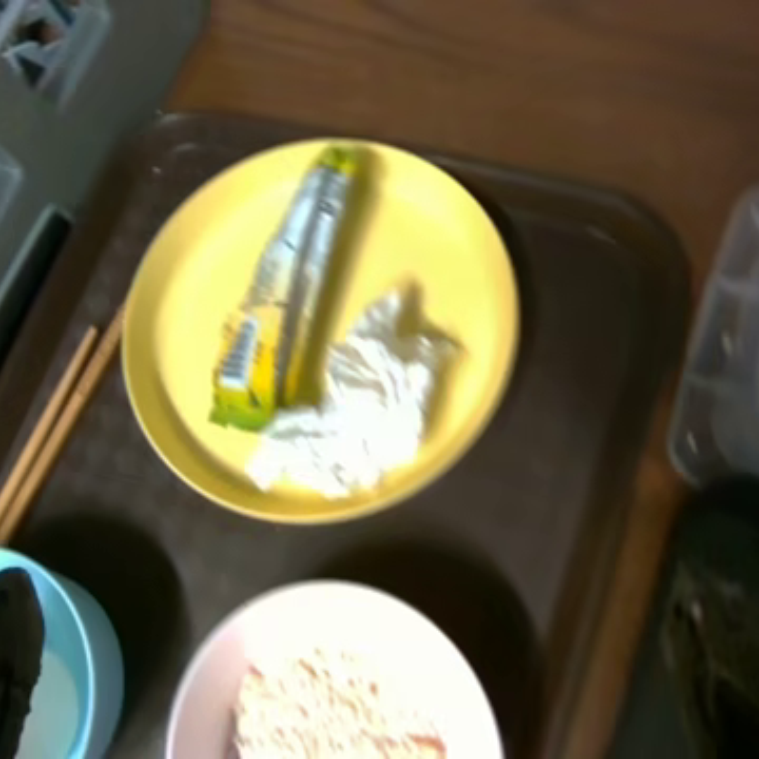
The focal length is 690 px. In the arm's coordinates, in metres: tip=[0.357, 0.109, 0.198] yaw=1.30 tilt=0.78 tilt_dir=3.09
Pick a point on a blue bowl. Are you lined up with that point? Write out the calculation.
Blue bowl: pixel (81, 635)
Spot straight below the gripper: (448, 614)
Gap right in the image ≈ -0.152 m
Gap up in the image ≈ -0.009 m
Image right, in the arm's axes = (cos(yaw), sin(yaw)) = (cos(1.30), sin(1.30)) = (0.267, 0.964)
Image up, in the arm's axes = (-sin(yaw), cos(yaw)) = (-0.964, 0.267)
Move = gap right * image right + gap up * image up = -0.152 * (0.267, 0.964) + (-0.009) * (-0.964, 0.267) = (-0.032, -0.149) m
New position = tip + move = (0.357, 0.109) + (-0.032, -0.149) = (0.325, -0.040) m
Length of the move = sqrt((-0.032)^2 + (-0.149)^2) = 0.152 m
Lined up (within 0.02 m)? 0.152 >= 0.02, so no
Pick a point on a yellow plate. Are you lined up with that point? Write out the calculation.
Yellow plate: pixel (422, 243)
Spot straight below the gripper: (448, 614)
Gap right in the image ≈ -0.003 m
Gap up in the image ≈ 0.167 m
Image right, in the arm's axes = (cos(yaw), sin(yaw)) = (cos(1.30), sin(1.30)) = (0.267, 0.964)
Image up, in the arm's axes = (-sin(yaw), cos(yaw)) = (-0.964, 0.267)
Move = gap right * image right + gap up * image up = -0.003 * (0.267, 0.964) + 0.167 * (-0.964, 0.267) = (-0.162, 0.042) m
New position = tip + move = (0.357, 0.109) + (-0.162, 0.042) = (0.195, 0.151) m
Length of the move = sqrt((-0.162)^2 + 0.042^2) = 0.167 m
Lined up (within 0.02 m)? 0.167 >= 0.02, so no
